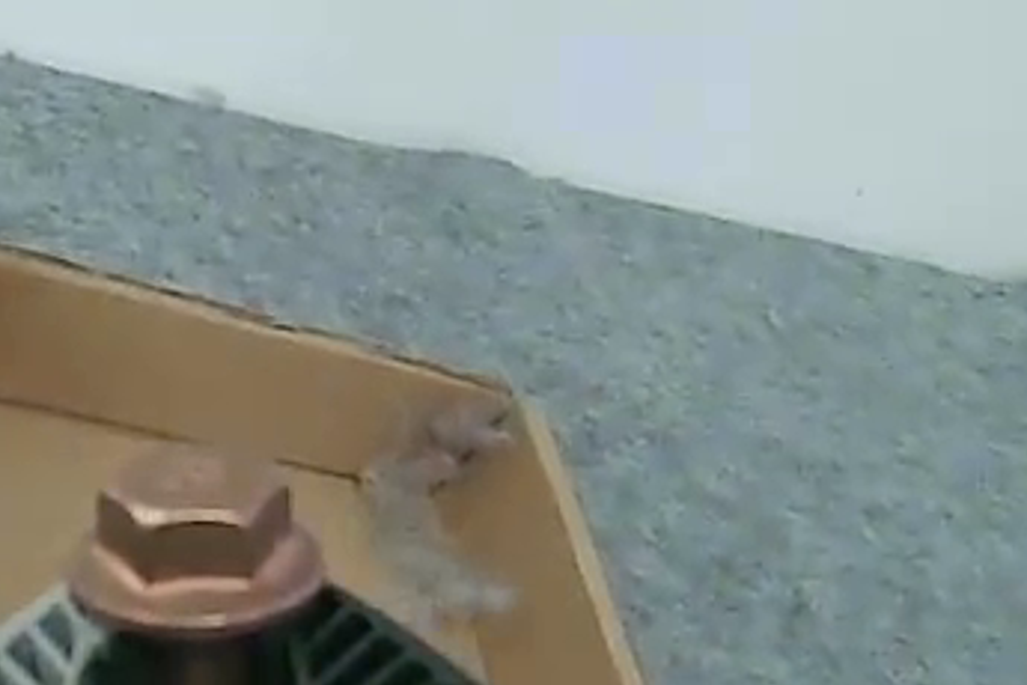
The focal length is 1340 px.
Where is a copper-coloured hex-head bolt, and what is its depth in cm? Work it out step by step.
Location: (197, 549)
Edge pixels: (96, 530), (320, 558)
Size in the image = √((320 − 96)² + (558 − 530)²) = 226 px
Actual size ≈ 1.9 cm
Distance from the camera = focal length × actual size ÷ size in the image = 1340 × 1.9 ÷ 226 = 11.3 cm
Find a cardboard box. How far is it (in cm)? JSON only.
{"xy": [40, 370], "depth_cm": 30.9}
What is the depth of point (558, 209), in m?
0.538
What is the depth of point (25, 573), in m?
0.279
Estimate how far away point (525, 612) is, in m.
0.312
